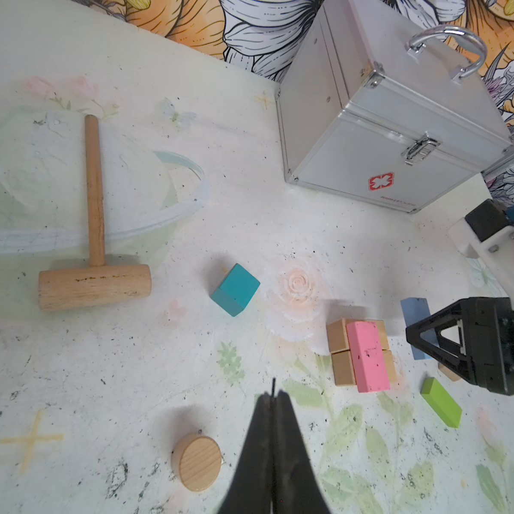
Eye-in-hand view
For the log: distance between the short tan wooden cylinder at (197, 462) and the worktop at (140, 378)? [m] Digits only.
0.073
The worktop vs the pink painted wooden brick, which is nearer the lens?
worktop
Find the distance between the teal wooden cube at (234, 289) and the pink painted wooden brick at (368, 355). [m] Digits only.
0.141
Let's figure out how wide the teal wooden cube is. [m] Digits only.
0.040
